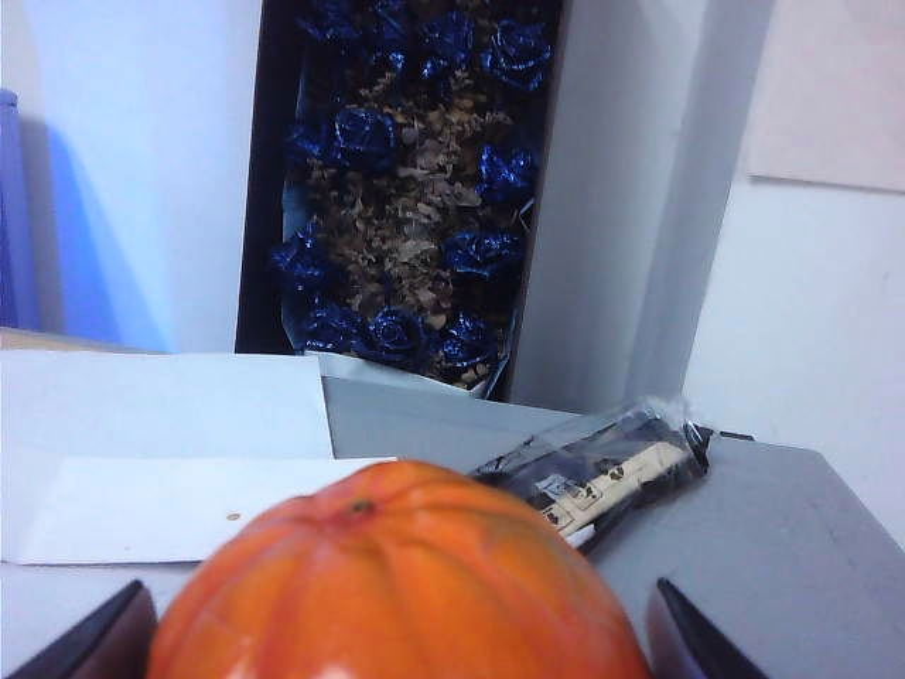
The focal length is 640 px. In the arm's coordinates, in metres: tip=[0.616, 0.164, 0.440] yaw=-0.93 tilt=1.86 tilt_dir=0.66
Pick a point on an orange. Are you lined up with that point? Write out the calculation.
Orange: at (398, 580)
Spot straight below the gripper: (400, 587)
Offset right in the image: about 0.000 m
Offset up in the image: about -0.015 m
Image right, in the arm's axes = (cos(yaw), sin(yaw)) = (cos(-0.93), sin(-0.93)) = (0.598, -0.802)
Image up, in the arm's axes = (-sin(yaw), cos(yaw)) = (0.802, 0.598)
Move = offset right * image right + offset up * image up = 0.000 * (0.598, -0.802) + (-0.015) * (0.802, 0.598) = (-0.012, -0.009) m
Goal = tip + move = (0.616, 0.164) + (-0.012, -0.009) = (0.604, 0.155) m
Length of the move = sqrt((-0.012)^2 + (-0.009)^2) = 0.015 m
Lined up (within 0.02 m)? 0.015 < 0.02, so yes
